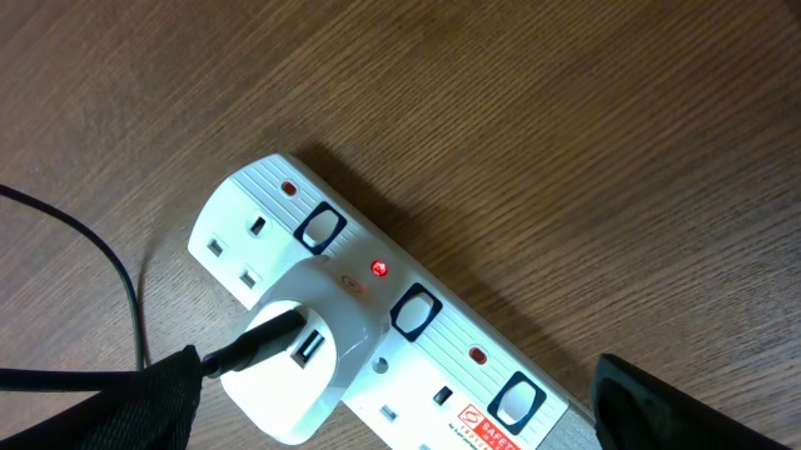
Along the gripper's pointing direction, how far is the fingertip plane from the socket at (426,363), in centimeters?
approximately 5 cm
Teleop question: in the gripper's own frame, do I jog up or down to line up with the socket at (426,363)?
down
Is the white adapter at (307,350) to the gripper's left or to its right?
left
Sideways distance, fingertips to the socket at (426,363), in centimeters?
right 1 cm
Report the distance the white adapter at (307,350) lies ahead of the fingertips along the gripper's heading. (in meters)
approximately 0.04 m
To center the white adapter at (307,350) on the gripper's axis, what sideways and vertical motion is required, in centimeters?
left 3 cm, down 3 cm
